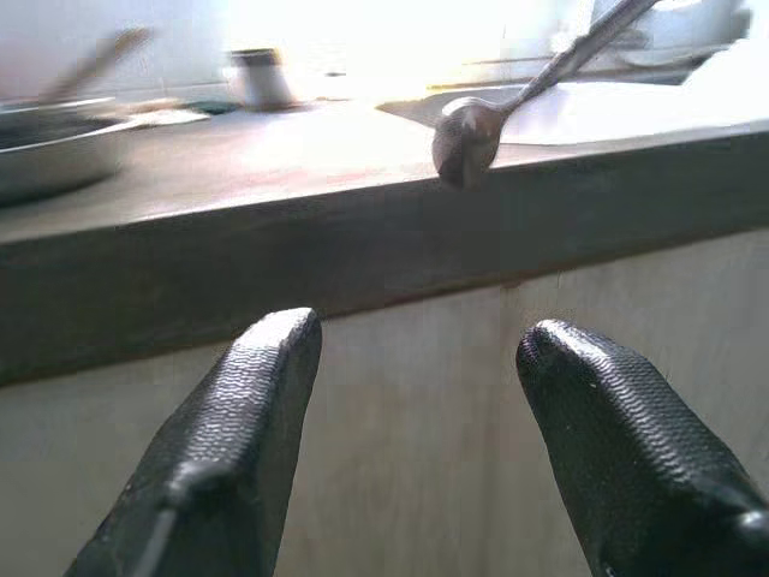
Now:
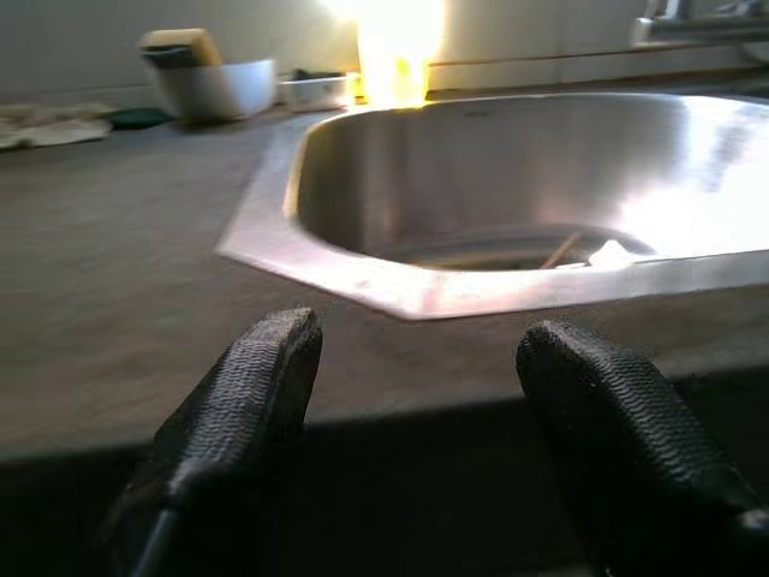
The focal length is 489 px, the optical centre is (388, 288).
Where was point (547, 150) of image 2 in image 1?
[507, 126]
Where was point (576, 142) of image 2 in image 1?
[526, 119]
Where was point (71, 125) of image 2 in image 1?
[166, 112]
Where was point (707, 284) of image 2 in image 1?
[671, 124]
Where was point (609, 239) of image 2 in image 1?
hidden
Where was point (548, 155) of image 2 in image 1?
[508, 129]
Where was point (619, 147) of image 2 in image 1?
[556, 120]
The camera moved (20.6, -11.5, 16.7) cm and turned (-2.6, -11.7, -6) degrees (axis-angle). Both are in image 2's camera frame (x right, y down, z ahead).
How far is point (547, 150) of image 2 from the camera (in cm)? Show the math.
In image 1: (507, 126)
Lens distortion: small
Corrected for the turn = (507, 126) rotated by (2.6, 11.7, 6) degrees = (643, 107)
Disparity in x = 643 - 547 = 96 px
Pixels from centre = 643 - 388 = 255 px
Depth = (focal length * move right - pixels from centre * move ahead) / disparity = (489 * 20.6 - 255 * 16.7) / 96 = (10073.4 - 4258.5) / 96 = 5814.9 / 96 = 60.6 cm
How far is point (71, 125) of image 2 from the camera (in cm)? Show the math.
In image 1: (166, 112)
Lens distortion: small
Corrected for the turn = (166, 112) rotated by (2.6, 11.7, 6) degrees = (294, 82)
Disparity in x = 294 - 71 = 223 px
Pixels from centre = 294 - 388 = -94 px
Depth = (focal length * move right - pixels from centre * move ahead) / disparity = (489 * 20.6 - (-94) * 16.7) / 223 = (10073.4 - (-1569.8)) / 223 = 11643.2 / 223 = 52.2 cm
